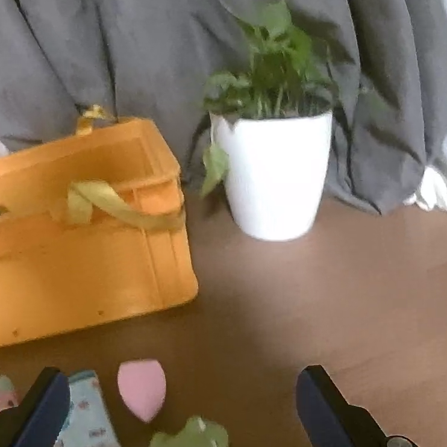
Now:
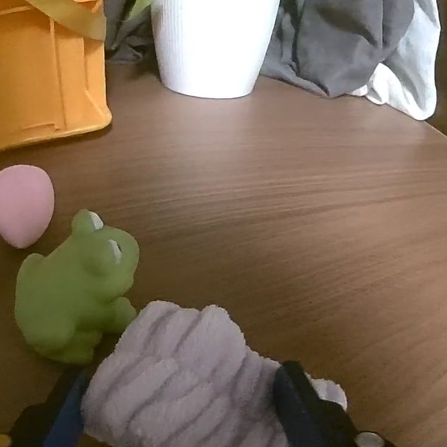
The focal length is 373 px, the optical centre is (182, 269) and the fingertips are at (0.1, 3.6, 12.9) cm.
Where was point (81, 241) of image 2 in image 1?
[192, 437]
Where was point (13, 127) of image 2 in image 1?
[120, 304]
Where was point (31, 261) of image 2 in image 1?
[157, 439]
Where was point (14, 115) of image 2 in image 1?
[120, 296]
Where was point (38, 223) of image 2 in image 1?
[157, 403]
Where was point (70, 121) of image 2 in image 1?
[167, 297]
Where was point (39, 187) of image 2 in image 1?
[155, 376]
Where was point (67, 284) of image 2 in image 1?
out of view
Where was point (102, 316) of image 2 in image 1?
out of view
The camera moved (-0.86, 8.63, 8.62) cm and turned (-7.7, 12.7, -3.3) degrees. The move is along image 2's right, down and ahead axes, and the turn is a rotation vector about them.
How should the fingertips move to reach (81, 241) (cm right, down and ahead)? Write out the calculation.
Same point in image 1: (192, 437)
Lens distortion: too large to triangulate
Estimated depth ≈ 14.0 cm
Right of the camera = (x - centre x) × depth / focal length = (81 - 182) × 14.0 / 373 = -3.8 cm
Down from the camera = (y - centre y) × depth / focal length = (241 - 269) × 14.0 / 373 = -1.1 cm
Offset = (right, down, depth) - fingertips = (-3.8, -1.1, 14.0) - (0.1, 3.6, 12.9) = (-3.9, -4.7, 1.1) cm
Between the fingers? no
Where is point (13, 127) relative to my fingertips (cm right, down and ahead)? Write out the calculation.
Same point in image 1: (120, 304)
Lens distortion: too large to triangulate
Estimated depth ≈ 24.8 cm
Right of the camera ≈ -12.8 cm
Down from the camera ≈ -10.8 cm
Offset = (right, down, depth) - fingertips = (-12.8, -10.8, 24.8) - (0.1, 3.6, 12.9) = (-12.9, -14.4, 11.9) cm
Between the fingers? no
